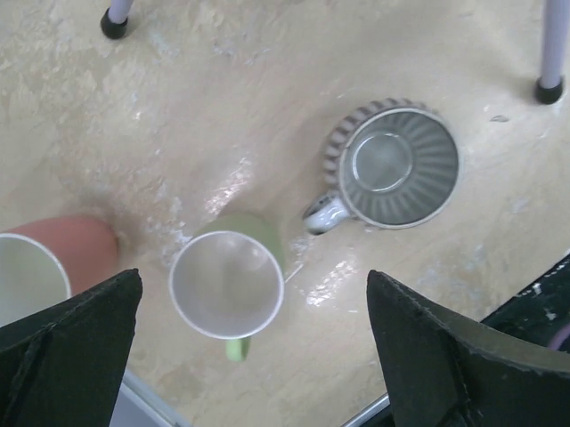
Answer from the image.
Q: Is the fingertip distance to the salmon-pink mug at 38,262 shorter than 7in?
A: nope
